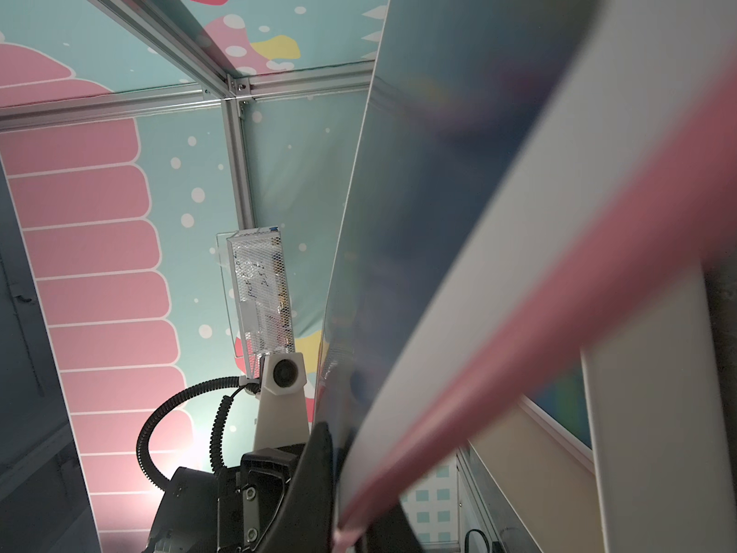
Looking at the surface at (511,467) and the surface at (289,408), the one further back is the surface at (511,467).
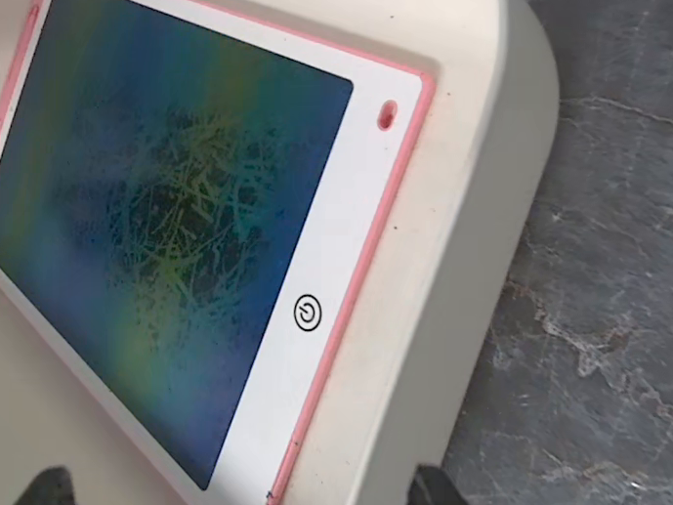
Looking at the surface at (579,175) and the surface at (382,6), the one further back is the surface at (382,6).
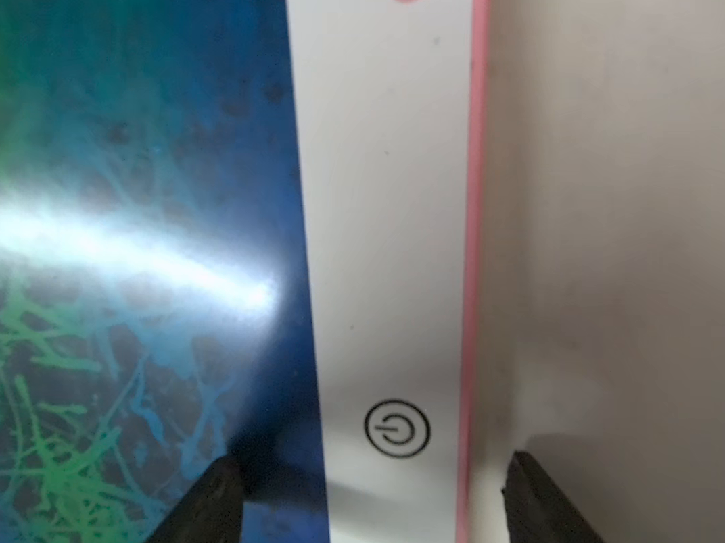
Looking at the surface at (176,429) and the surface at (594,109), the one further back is the surface at (176,429).
